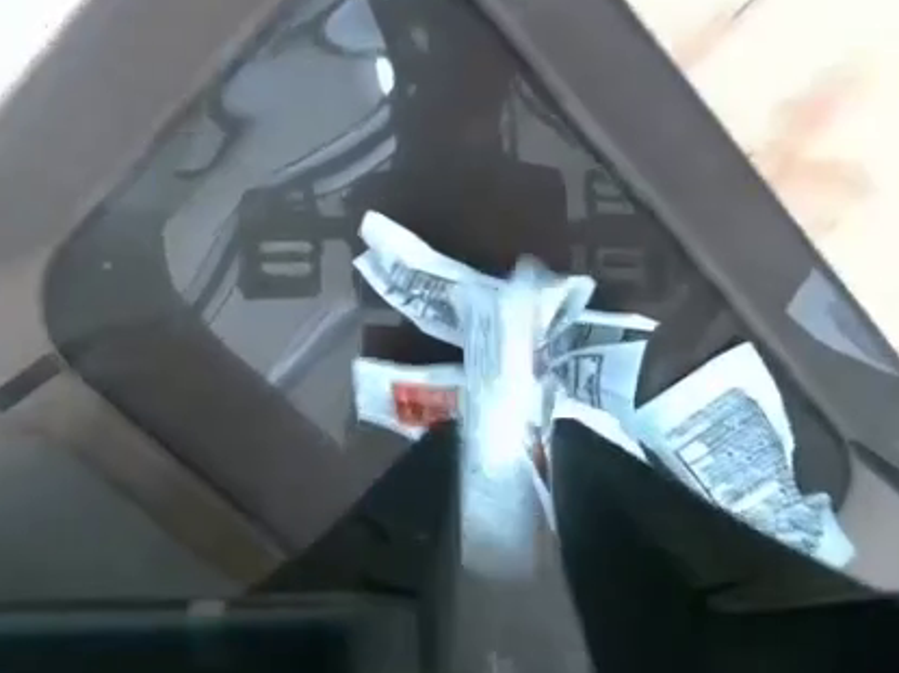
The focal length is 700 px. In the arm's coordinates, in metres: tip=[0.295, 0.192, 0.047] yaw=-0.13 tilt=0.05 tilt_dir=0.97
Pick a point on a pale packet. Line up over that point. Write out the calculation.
Pale packet: pixel (499, 392)
Going straight down, the gripper lands at: (490, 401)
Gap right in the image ≈ 0.002 m
Gap up in the image ≈ 0.001 m
Image right, in the arm's axes = (cos(yaw), sin(yaw)) = (cos(-0.13), sin(-0.13)) = (0.992, -0.130)
Image up, in the arm's axes = (-sin(yaw), cos(yaw)) = (0.130, 0.992)
Move = gap right × image right + gap up × image up = 0.002 × (0.992, -0.130) + 0.001 × (0.130, 0.992) = (0.002, 0.001) m
Goal = tip + move = (0.295, 0.192) + (0.002, 0.001) = (0.297, 0.193) m
Distance to move = √(0.002² + 0.001²) = 0.002 m
Lined up to begin with (within 0.02 m)? 0.002 < 0.02, so yes
